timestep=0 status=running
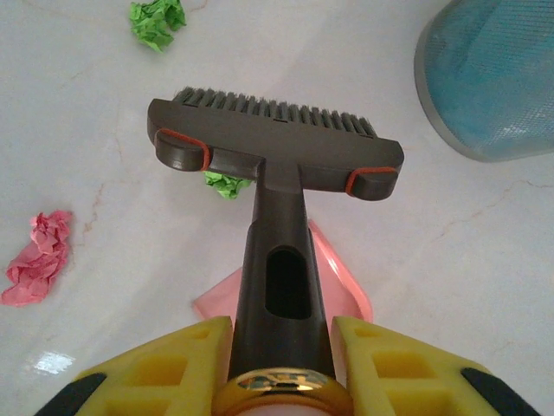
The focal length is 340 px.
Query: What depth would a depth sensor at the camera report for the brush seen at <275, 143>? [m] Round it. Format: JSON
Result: {"value_m": 0.17}
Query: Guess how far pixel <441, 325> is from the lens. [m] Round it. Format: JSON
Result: {"value_m": 0.39}
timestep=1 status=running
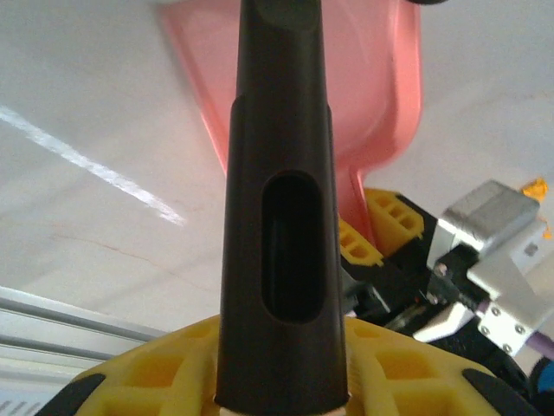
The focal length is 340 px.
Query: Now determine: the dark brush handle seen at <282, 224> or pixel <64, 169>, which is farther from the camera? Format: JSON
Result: {"value": "pixel <64, 169>"}
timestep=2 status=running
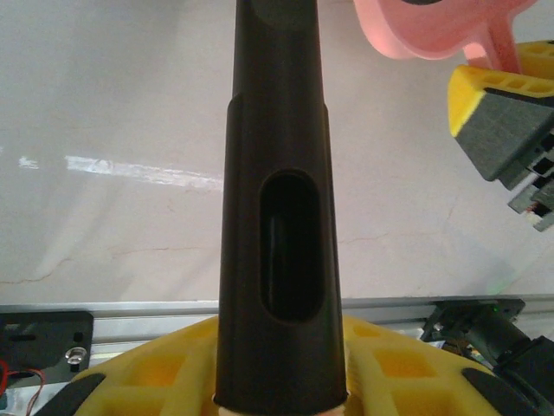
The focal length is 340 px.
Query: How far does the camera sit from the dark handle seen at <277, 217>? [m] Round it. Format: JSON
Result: {"value_m": 0.08}
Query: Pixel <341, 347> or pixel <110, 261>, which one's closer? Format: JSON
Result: {"value": "pixel <341, 347>"}
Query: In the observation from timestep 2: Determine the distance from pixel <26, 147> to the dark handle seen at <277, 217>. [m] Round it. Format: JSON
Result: {"value_m": 0.19}
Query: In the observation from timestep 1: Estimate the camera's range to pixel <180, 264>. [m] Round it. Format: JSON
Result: {"value_m": 0.25}
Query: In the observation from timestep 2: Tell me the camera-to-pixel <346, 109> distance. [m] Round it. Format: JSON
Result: {"value_m": 0.25}
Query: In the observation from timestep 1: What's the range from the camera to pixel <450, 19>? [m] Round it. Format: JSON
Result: {"value_m": 0.23}
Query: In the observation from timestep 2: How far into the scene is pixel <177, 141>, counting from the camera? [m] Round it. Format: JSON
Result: {"value_m": 0.22}
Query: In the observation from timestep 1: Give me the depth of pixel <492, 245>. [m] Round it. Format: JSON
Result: {"value_m": 0.14}
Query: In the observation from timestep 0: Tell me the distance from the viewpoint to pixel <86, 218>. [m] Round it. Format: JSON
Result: {"value_m": 0.30}
